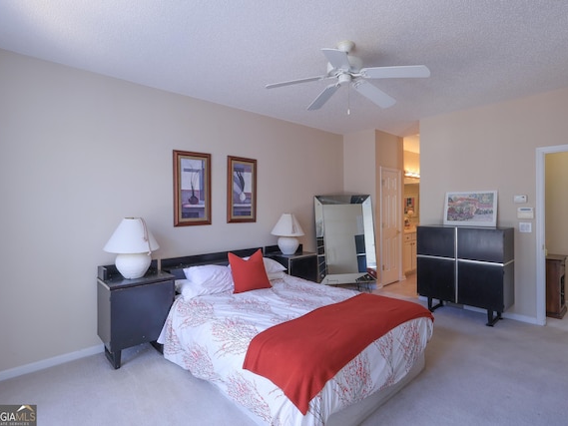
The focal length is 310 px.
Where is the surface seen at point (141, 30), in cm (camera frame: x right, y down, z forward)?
(-106, -137, 238)

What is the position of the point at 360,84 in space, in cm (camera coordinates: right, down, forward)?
(61, -102, 248)

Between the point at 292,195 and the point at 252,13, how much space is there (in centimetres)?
292

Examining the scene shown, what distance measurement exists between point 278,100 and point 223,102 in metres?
0.69

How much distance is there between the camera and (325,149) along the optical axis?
536cm

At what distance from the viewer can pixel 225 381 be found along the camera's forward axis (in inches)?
83.7

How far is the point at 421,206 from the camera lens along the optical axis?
187 inches

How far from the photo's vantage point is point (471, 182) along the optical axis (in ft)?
13.9

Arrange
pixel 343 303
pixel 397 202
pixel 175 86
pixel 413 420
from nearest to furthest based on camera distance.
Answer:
1. pixel 413 420
2. pixel 343 303
3. pixel 175 86
4. pixel 397 202

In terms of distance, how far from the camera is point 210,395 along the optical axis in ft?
7.92

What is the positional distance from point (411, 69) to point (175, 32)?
1765 millimetres

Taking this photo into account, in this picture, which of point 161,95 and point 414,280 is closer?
point 161,95

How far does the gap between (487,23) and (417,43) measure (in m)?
0.48

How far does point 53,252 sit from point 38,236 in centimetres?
18

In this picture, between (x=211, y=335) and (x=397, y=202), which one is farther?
(x=397, y=202)

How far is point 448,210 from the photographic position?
439 centimetres

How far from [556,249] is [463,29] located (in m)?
3.92

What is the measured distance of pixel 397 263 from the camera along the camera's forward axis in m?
5.85

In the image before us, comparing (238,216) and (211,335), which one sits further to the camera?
(238,216)

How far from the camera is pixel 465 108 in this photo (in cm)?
418

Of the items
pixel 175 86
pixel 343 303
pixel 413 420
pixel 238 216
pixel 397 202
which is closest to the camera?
pixel 413 420

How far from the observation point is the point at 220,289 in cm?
320

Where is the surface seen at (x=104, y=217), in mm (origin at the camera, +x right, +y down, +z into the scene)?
(-1771, 50, 3156)
